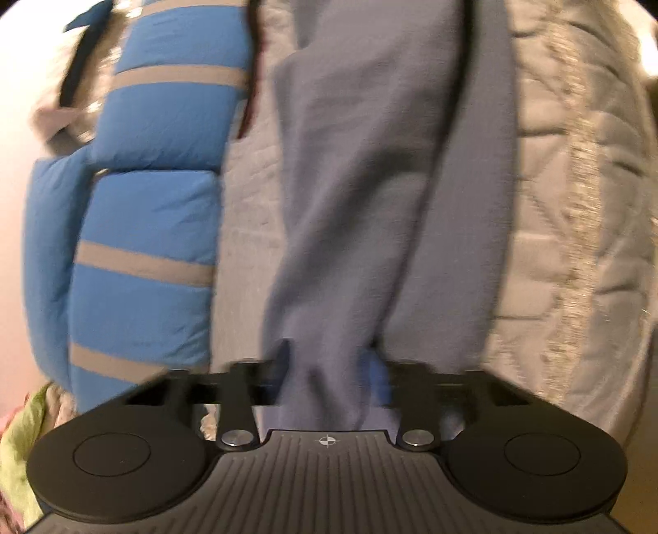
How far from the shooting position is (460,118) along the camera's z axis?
11.5 cm

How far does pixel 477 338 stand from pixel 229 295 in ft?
1.34

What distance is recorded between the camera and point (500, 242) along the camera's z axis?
4.26 inches

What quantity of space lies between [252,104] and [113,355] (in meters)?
0.53

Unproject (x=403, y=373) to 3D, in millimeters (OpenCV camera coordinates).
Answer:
(25, 31, 93)

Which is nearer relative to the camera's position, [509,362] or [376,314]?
[509,362]

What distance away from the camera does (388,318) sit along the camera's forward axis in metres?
0.14

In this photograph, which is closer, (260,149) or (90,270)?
(260,149)

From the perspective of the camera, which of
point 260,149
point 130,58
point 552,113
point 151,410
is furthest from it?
point 130,58

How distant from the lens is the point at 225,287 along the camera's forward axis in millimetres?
490

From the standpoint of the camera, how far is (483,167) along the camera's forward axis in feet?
0.36

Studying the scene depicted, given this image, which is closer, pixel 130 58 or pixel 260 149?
pixel 260 149

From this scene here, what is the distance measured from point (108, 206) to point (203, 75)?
1.052 feet

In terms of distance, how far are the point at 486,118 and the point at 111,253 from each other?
610mm

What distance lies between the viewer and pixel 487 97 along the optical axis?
0.340 feet

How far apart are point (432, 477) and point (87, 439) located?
75 millimetres

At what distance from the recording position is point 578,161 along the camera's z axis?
8.3cm

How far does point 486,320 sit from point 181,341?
535 mm

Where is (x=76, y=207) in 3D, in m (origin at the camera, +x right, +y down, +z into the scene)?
(-0.575, -0.161, 0.518)

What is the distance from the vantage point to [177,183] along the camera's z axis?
50.9 centimetres

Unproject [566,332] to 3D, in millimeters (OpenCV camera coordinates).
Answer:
(91, 21, 89)

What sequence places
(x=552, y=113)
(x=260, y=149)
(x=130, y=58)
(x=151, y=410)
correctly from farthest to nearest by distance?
1. (x=130, y=58)
2. (x=260, y=149)
3. (x=552, y=113)
4. (x=151, y=410)

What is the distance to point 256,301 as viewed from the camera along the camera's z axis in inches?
13.98
